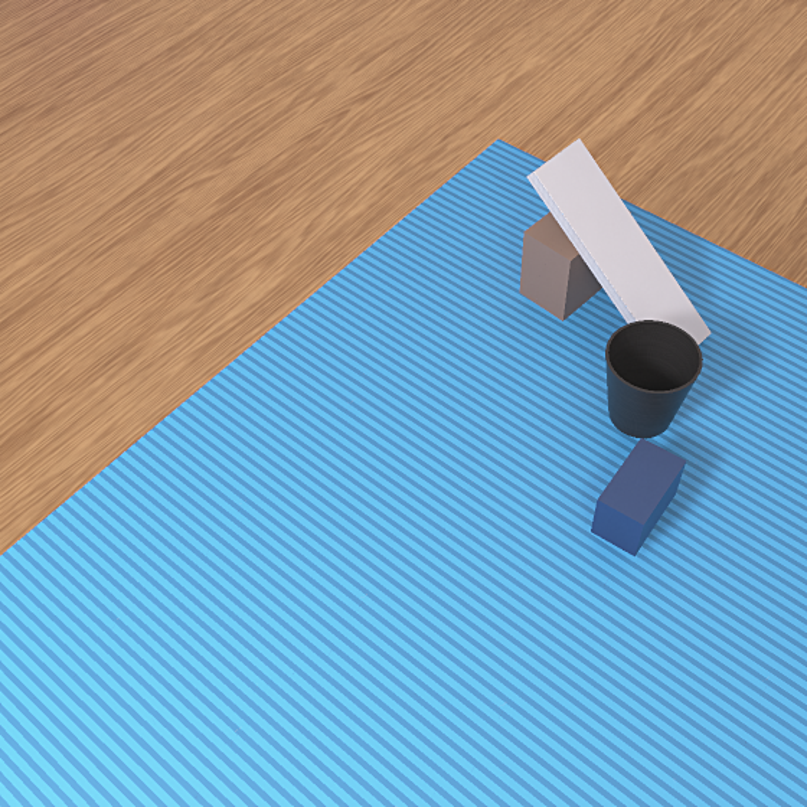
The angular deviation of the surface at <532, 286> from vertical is 0 deg.
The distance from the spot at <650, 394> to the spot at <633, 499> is 102mm.
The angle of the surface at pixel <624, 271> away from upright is 53 deg.
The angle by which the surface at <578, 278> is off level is 90 deg.
